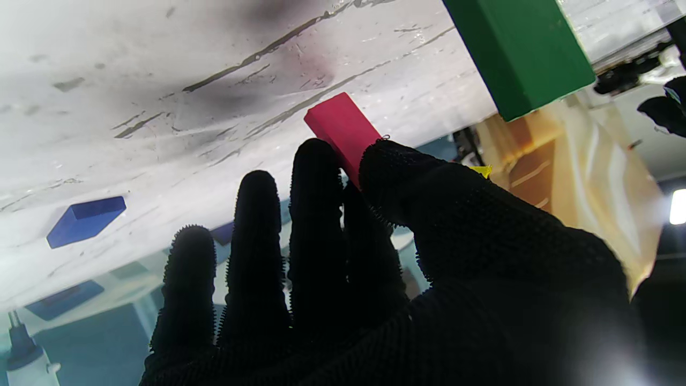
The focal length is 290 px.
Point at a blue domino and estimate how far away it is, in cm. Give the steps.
Position in the image: (86, 221)
Edge pixels: (51, 230), (126, 207)
Span in pixels = sqrt((126 - 51)^2 + (230 - 207)^2) = 78 px
Actual span: about 3.6 cm
Depth = focal length * actual span / span in pixels = 290 * 3.6 / 78 = 13.4 cm
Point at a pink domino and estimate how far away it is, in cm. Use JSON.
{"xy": [343, 126], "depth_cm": 11.5}
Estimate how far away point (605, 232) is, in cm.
144.0
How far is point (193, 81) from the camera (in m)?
0.071
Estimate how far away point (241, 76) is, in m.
0.078
